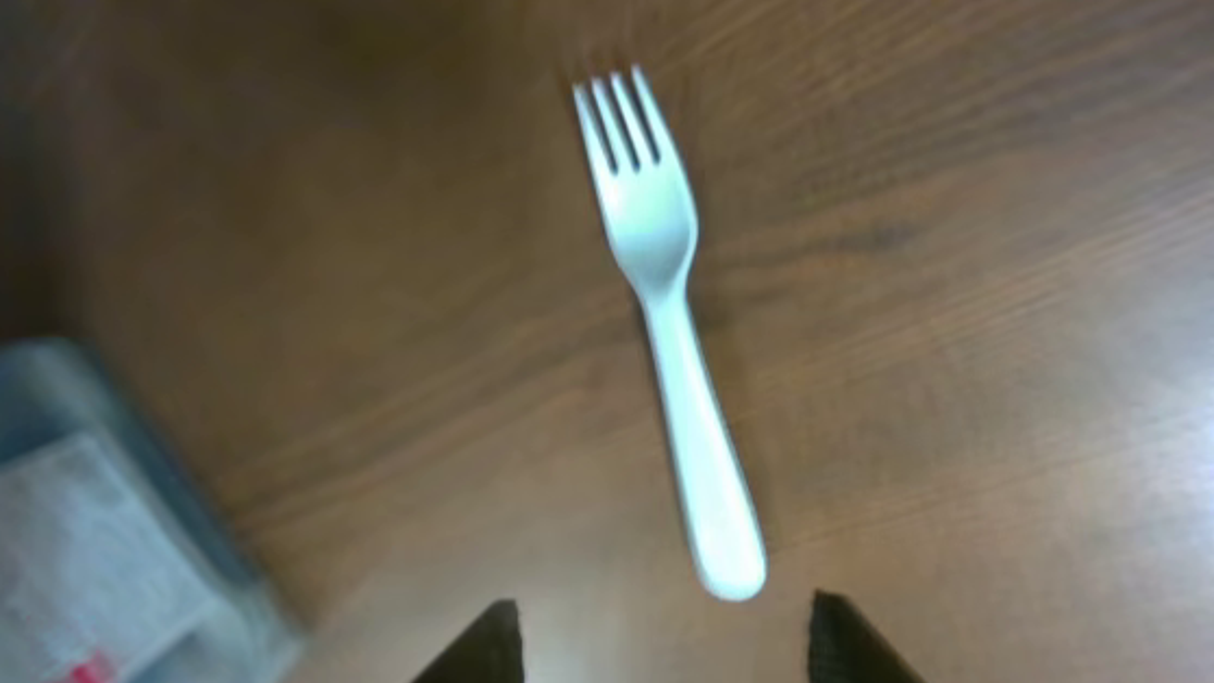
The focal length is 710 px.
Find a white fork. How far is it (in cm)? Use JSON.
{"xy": [636, 164], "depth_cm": 19.8}
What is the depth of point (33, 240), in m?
0.28
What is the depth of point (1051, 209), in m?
0.18
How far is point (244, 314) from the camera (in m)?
0.26
